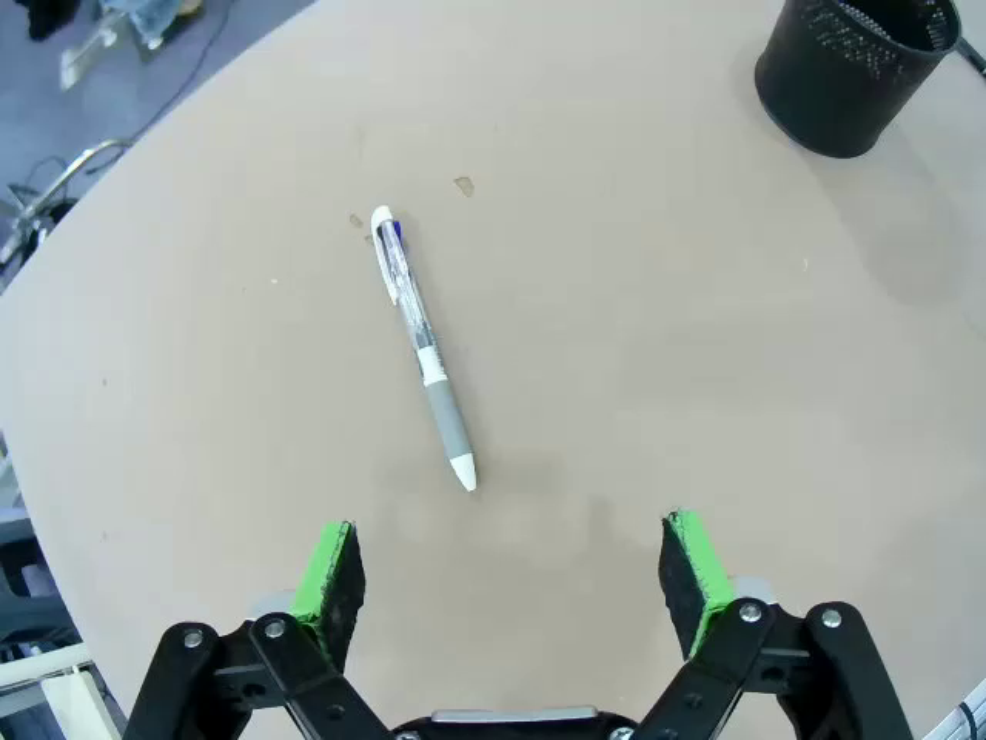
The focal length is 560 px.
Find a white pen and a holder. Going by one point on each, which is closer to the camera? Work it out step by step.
White pen: at (421, 347), depth ≈ 25.4 cm
Holder: at (851, 70), depth ≈ 17.4 cm
Depths: 17.4 < 25.4
Closer: holder
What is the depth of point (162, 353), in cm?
28.1
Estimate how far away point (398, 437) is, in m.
0.257
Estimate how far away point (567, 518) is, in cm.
24.2
